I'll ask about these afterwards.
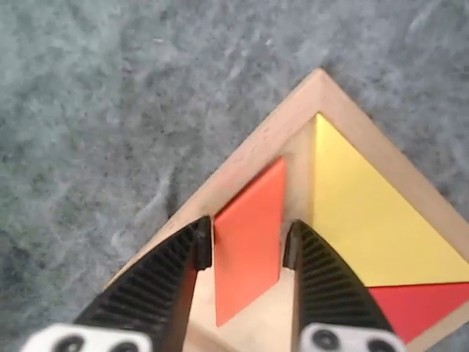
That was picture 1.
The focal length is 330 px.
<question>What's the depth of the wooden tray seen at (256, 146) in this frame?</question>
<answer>121 mm</answer>
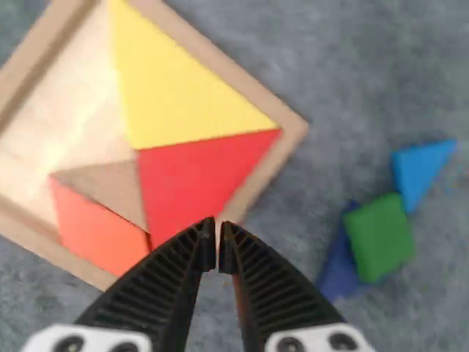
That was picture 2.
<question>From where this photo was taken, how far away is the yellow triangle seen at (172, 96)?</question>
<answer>151 mm</answer>
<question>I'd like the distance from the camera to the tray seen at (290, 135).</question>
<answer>161 mm</answer>
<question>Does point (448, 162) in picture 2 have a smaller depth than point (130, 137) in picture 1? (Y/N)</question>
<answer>N</answer>
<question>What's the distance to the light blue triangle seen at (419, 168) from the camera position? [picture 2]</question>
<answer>175 mm</answer>
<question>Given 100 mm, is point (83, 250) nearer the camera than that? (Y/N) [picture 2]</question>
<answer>N</answer>
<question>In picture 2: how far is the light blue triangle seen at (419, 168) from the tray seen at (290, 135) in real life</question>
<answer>73 mm</answer>
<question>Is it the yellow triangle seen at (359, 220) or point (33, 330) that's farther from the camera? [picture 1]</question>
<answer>point (33, 330)</answer>
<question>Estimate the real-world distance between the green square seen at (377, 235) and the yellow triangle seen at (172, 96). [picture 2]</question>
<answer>120 mm</answer>
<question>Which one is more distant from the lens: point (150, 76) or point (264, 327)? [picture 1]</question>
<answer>point (264, 327)</answer>
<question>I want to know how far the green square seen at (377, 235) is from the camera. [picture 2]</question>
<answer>166 mm</answer>
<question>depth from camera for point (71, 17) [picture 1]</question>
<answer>112 mm</answer>
